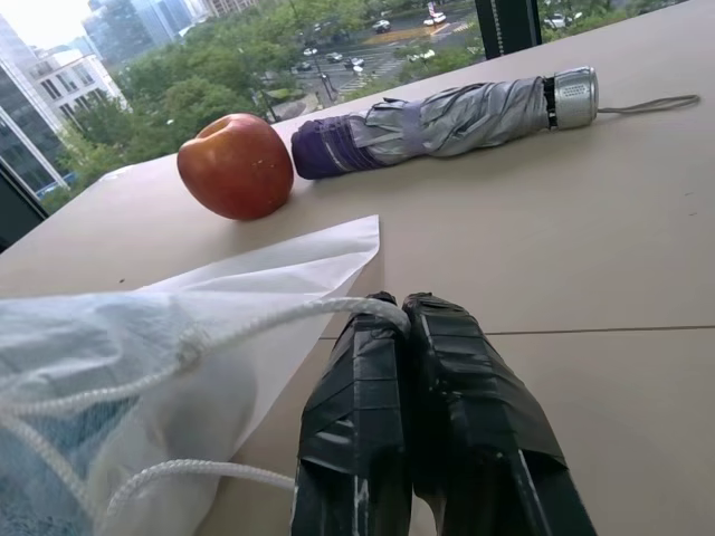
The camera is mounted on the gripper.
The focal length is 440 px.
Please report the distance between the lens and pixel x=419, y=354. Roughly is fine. roughly 7 centimeters
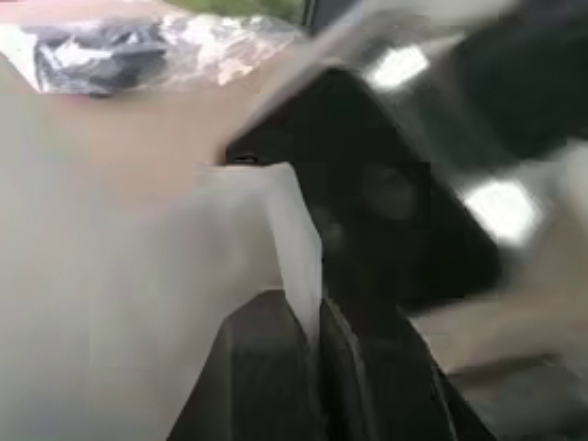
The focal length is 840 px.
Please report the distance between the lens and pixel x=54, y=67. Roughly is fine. roughly 54 centimeters
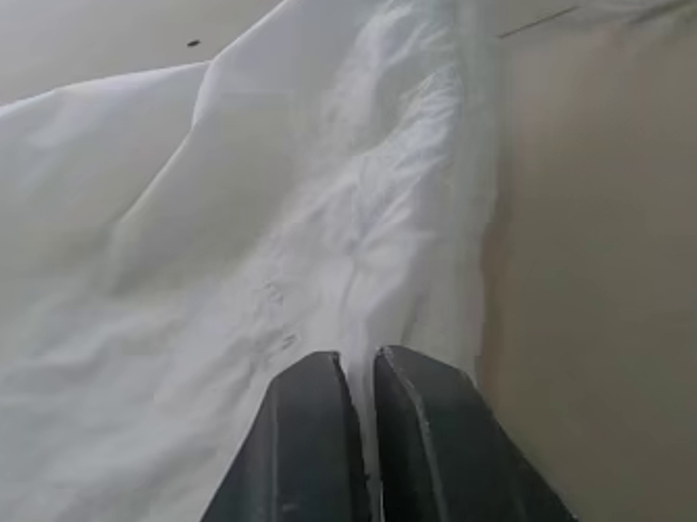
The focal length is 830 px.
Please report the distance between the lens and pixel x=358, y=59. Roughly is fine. roughly 16 centimeters
